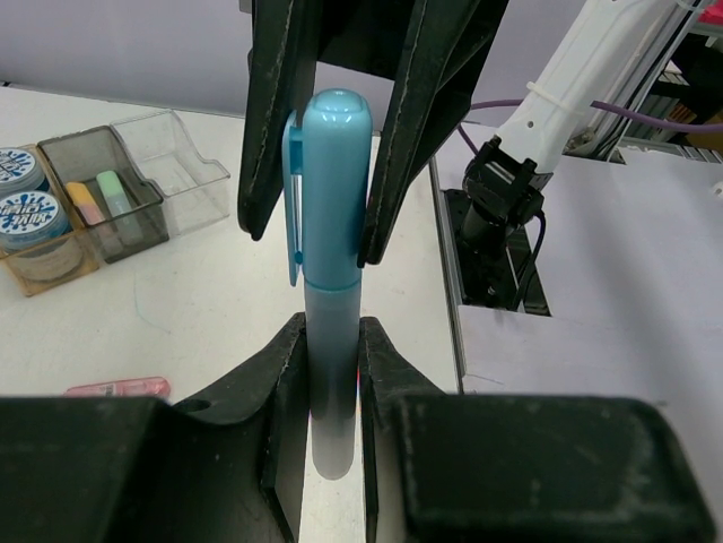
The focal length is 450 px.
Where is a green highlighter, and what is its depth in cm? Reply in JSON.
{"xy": [111, 187], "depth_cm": 52.1}
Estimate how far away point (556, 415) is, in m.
0.033
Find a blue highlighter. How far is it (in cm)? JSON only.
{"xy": [324, 152], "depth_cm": 9.1}
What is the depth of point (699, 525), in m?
0.029
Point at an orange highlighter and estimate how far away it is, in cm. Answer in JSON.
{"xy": [81, 197], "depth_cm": 51.9}
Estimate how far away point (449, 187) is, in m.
0.657
